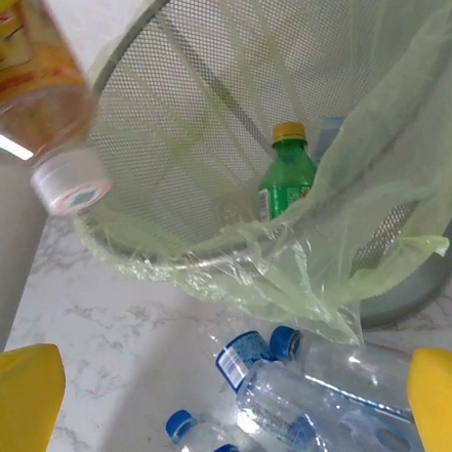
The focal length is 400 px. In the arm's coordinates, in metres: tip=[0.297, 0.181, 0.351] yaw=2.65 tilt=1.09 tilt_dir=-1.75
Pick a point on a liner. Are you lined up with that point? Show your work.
Liner: pixel (398, 117)
Spot straight below the gripper: (444, 442)
Error right in the image ≈ 0.047 m (measured in the arm's xy plane; from this camera angle, the point appears left of the landing spot)
Error up in the image ≈ 0.093 m
Image right, in the arm's axes = (cos(yaw), sin(yaw)) = (cos(2.65), sin(2.65)) = (-0.882, 0.472)
Image up, in the arm's axes = (-sin(yaw), cos(yaw)) = (-0.472, -0.882)
Move = error right · image right + error up · image up = 0.047 · (-0.882, 0.472) + 0.093 · (-0.472, -0.882) = (-0.085, -0.060) m
Target = tip + move = (0.297, 0.181) + (-0.085, -0.060) = (0.212, 0.121) m
Distance to move = √((-0.085)² + (-0.060)²) = 0.104 m
Lined up (within 0.02 m)? 0.104 ≥ 0.02, so no
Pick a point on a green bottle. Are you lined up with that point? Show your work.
Green bottle: pixel (287, 173)
Spot straight below the gripper: (444, 442)
Error right in the image ≈ -0.051 m
Error up in the image ≈ 0.191 m
Image right, in the arm's axes = (cos(yaw), sin(yaw)) = (cos(2.65), sin(2.65)) = (-0.882, 0.472)
Image up, in the arm's axes = (-sin(yaw), cos(yaw)) = (-0.472, -0.882)
Move = error right · image right + error up · image up = -0.051 · (-0.882, 0.472) + 0.191 · (-0.472, -0.882) = (-0.045, -0.193) m
Target = tip + move = (0.297, 0.181) + (-0.045, -0.193) = (0.252, -0.012) m
Distance to move = √((-0.045)² + (-0.193)²) = 0.198 m
Lined up (within 0.02 m)? 0.198 ≥ 0.02, so no
